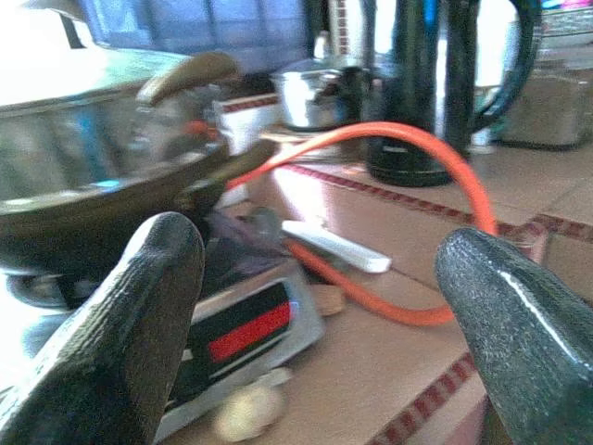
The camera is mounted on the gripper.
**Please report the distance between the lens and the surface at [574, 142]. Roughly is fine. Spell it out.**
Five hundred eighty-three millimetres

**Which one is closer up, the surface at [225, 368] or the surface at [40, 216]?**
The surface at [40, 216]

**The surface at [455, 222] — depth? Roughly is fine. Spell it out.**
Four hundred twenty-three millimetres

